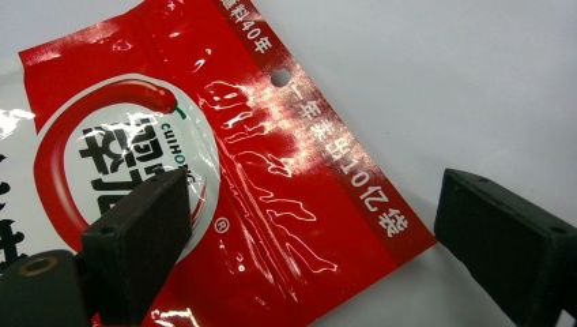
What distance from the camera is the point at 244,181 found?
0.104m

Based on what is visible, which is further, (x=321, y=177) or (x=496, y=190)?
(x=321, y=177)

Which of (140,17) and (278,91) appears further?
(140,17)

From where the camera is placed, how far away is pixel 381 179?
0.094m

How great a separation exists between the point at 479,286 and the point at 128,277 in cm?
10.4

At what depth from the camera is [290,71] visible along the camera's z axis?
0.115m

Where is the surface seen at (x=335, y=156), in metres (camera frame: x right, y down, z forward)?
(0.016, -0.002, 0.101)

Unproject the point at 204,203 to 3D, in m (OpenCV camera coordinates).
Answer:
(-0.029, 0.014, 0.102)

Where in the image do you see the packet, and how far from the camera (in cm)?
(225, 205), 10.1 cm

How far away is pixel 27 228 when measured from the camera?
9.7 centimetres

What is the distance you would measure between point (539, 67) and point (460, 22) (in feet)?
0.134

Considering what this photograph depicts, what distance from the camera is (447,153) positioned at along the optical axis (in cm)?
11.6

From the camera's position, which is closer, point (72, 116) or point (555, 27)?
point (72, 116)

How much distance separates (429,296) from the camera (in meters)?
0.095

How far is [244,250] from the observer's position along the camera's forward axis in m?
0.095

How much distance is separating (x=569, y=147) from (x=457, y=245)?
0.082 metres

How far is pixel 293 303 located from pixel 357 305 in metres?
0.021

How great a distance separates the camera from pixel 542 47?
0.457 feet
